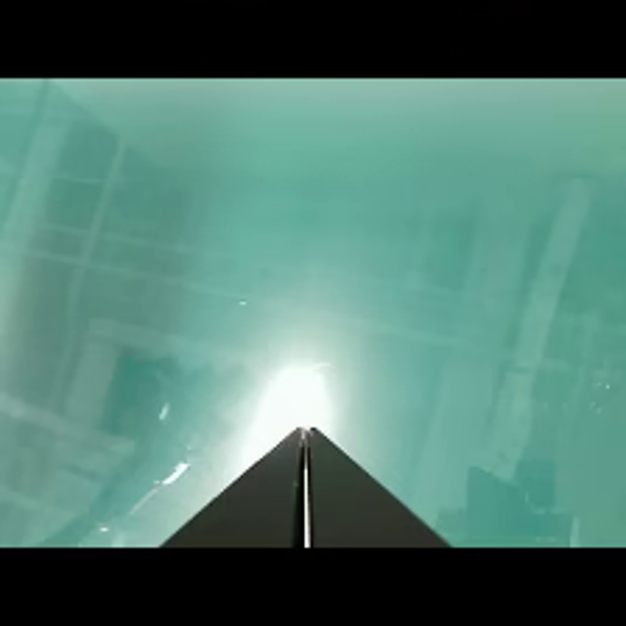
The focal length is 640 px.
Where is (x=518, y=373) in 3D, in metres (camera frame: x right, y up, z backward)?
(0.136, -0.014, -0.353)

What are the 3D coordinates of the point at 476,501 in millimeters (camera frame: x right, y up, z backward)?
(111, -83, -347)

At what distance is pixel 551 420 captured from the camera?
34.2 centimetres

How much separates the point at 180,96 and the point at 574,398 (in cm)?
33.3

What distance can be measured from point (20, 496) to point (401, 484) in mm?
264

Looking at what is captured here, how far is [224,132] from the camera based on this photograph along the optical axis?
1.468 feet

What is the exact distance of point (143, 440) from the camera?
0.43 meters

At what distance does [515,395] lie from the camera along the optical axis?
1.153ft

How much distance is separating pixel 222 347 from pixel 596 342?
0.719ft

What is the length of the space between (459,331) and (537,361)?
4.5 cm

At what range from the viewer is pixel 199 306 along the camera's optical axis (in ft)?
1.41

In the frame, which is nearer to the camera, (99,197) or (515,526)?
(515,526)

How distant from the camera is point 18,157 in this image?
1.673 feet

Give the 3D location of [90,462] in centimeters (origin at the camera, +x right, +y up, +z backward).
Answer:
(-12.3, -7.8, -43.7)

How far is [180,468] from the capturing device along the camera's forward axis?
413 millimetres

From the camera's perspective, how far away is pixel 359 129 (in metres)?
0.41

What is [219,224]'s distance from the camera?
435 mm

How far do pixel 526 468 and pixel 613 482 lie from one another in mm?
41

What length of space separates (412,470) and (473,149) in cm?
19.5

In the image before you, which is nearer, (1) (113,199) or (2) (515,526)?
(2) (515,526)
